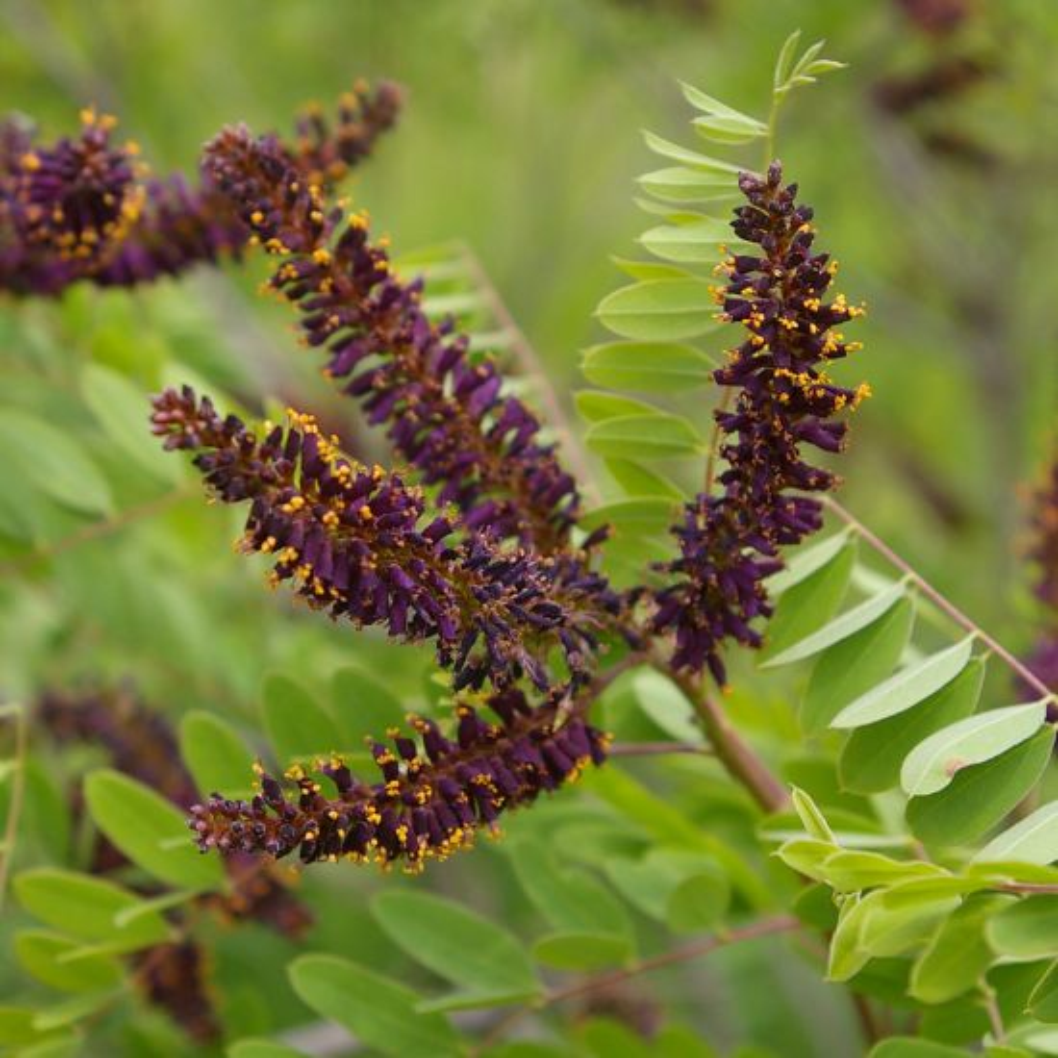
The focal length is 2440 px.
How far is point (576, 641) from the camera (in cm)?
38.6
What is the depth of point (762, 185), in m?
0.371
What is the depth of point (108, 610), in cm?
58.4
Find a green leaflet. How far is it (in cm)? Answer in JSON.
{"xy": [458, 945], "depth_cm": 46.0}
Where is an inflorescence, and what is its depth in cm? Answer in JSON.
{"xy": [762, 428], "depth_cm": 37.6}
